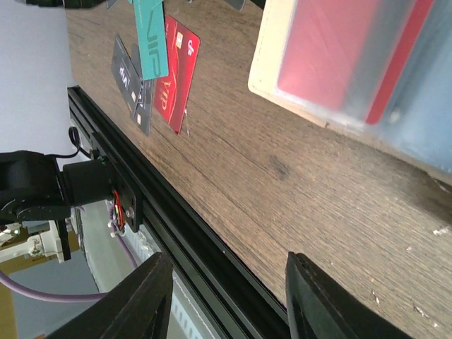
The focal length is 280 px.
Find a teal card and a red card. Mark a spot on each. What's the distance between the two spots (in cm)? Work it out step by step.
Teal card: pixel (150, 20), depth ≈ 24.9 cm
Red card: pixel (182, 42), depth ≈ 21.6 cm
Offset in the image plane ≈ 5.0 cm
Depth offset = 24.9 − 21.6 = 3.3 cm
Distance = √(offset in the image plane² + depth offset²) = √(5.0² + 3.3²) = 6.0 cm
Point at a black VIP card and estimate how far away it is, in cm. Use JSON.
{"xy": [142, 119], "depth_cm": 30.8}
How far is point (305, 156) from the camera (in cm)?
14.7
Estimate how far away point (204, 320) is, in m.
0.276
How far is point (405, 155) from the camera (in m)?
0.105
